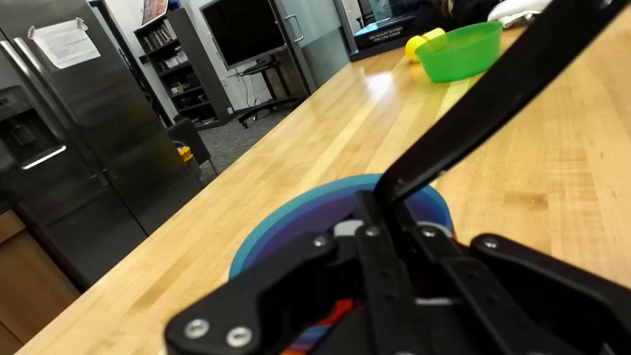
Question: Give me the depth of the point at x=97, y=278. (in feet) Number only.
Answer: 7.0

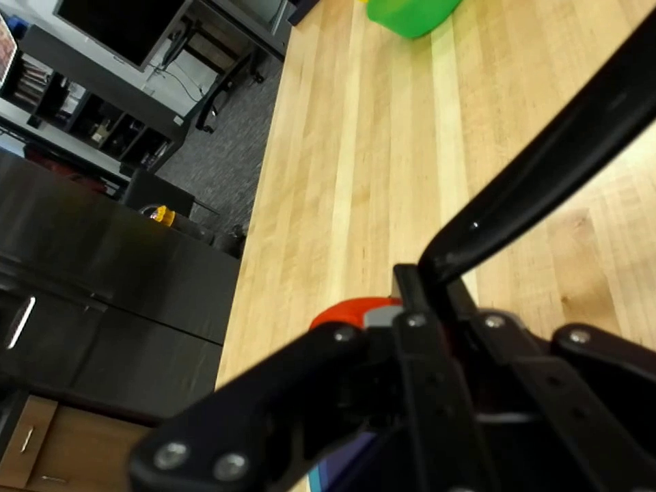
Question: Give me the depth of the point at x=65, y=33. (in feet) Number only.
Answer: 15.2

